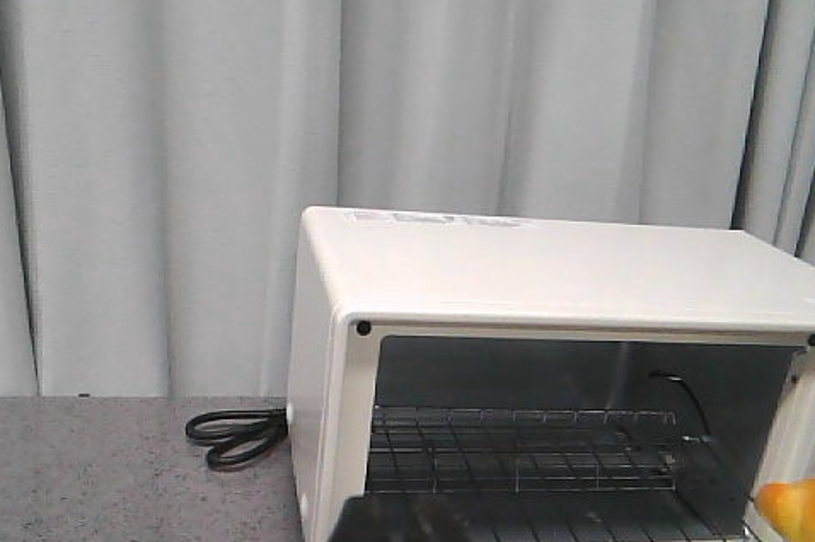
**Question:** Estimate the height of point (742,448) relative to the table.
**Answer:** 9.3 centimeters.

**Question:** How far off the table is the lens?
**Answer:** 35.9 centimeters.

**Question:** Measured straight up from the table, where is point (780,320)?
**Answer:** 20.6 centimeters.

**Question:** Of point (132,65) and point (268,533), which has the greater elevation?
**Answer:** Point (132,65).

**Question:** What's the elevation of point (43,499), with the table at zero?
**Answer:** 0.0 centimeters.

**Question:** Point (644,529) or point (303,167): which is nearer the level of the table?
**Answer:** Point (644,529).

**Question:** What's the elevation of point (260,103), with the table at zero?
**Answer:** 25.5 centimeters.

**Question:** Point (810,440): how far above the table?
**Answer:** 13.0 centimeters.

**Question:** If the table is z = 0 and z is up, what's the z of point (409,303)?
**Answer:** 20.5 centimeters.

